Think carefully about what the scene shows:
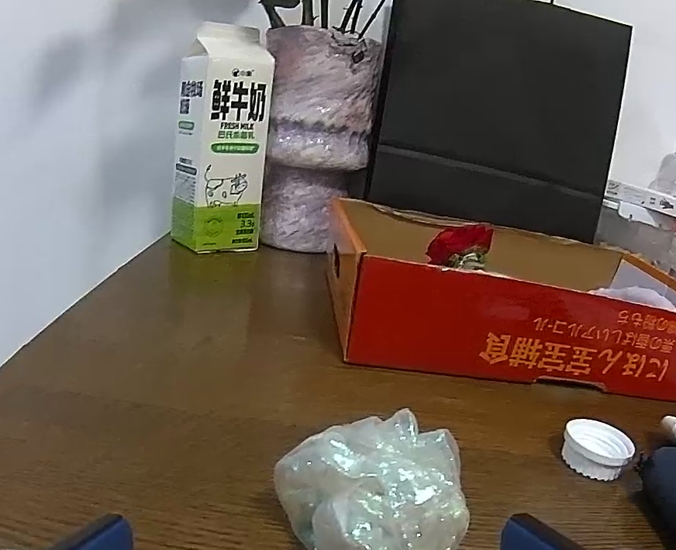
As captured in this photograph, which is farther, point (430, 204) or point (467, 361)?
point (430, 204)

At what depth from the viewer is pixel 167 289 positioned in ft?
1.46

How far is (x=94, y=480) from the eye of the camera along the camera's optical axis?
21.1 cm

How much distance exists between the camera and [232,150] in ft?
1.79

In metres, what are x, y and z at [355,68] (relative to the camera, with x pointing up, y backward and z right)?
(0.211, -0.563, 0.019)

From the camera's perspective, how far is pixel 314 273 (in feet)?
1.77

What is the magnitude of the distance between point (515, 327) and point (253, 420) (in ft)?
0.58

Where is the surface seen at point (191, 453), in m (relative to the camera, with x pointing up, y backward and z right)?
(-0.078, -0.242, -0.066)

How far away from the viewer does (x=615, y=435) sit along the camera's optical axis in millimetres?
282

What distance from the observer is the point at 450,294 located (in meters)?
0.34

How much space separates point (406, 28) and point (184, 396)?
17.46 inches

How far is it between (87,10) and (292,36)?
0.31 meters

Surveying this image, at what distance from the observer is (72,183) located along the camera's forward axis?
0.71m

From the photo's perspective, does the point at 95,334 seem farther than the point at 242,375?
Yes

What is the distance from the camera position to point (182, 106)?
0.56 m

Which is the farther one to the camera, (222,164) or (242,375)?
(222,164)

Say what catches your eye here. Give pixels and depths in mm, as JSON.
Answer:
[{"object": "black paper bag", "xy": [499, 108], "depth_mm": 573}, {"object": "milk carton", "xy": [224, 140], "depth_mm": 538}, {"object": "red cardboard box", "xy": [538, 333], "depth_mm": 355}]

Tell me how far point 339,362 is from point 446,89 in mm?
347
